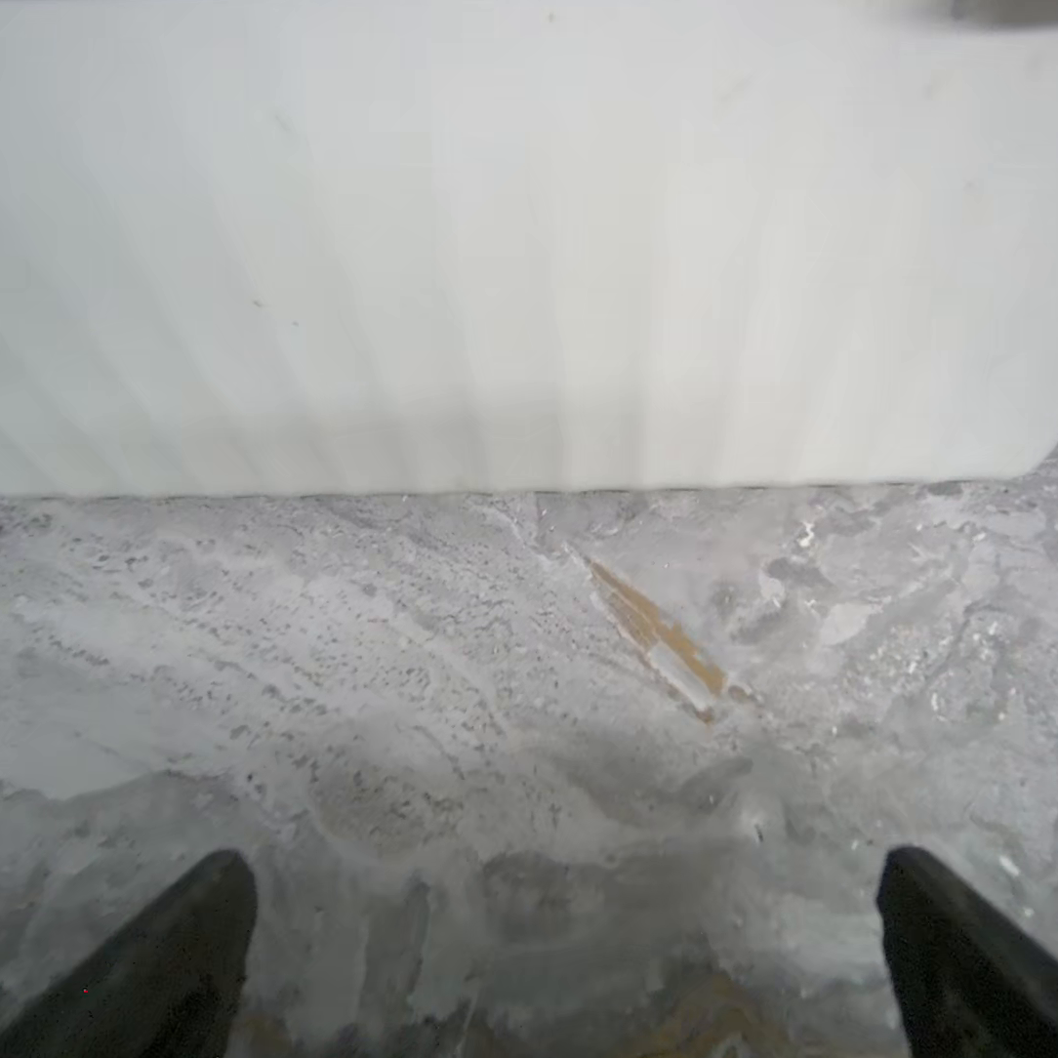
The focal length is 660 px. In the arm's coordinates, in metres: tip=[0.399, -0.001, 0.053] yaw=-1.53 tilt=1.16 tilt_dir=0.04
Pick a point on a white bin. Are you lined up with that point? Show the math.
White bin: pixel (462, 248)
Going straight down, the gripper lands at: (579, 925)
Offset right in the picture ≈ -0.020 m
Offset up in the picture ≈ 0.091 m
Picture right, in the arm's axes = (cos(yaw), sin(yaw)) = (cos(-1.53), sin(-1.53)) = (0.041, -0.999)
Picture up, in the arm's axes = (-sin(yaw), cos(yaw)) = (0.999, 0.041)
Move = offset right * picture right + offset up * picture up = -0.020 * (0.041, -0.999) + 0.091 * (0.999, 0.041) = (0.090, 0.024) m
Target = tip + move = (0.399, -0.001) + (0.090, 0.024) = (0.489, 0.023) m
Length of the move = sqrt(0.090^2 + 0.024^2) = 0.093 m
Lined up (within 0.02 m)? 0.093 >= 0.02, so no
